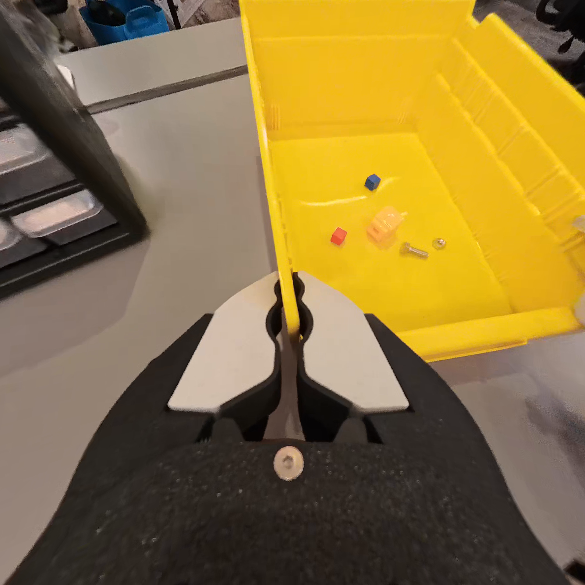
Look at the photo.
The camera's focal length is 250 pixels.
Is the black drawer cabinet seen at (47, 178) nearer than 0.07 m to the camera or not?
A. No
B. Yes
A. No
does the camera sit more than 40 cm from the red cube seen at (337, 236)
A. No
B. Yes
A. No
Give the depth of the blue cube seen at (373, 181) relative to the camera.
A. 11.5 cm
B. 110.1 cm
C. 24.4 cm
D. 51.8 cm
C. 24.4 cm
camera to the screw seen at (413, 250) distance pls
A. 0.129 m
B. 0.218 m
B. 0.218 m
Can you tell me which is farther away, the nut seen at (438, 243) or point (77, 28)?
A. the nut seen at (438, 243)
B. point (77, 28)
B. point (77, 28)
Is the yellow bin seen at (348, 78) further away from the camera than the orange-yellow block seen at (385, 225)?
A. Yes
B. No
A. Yes
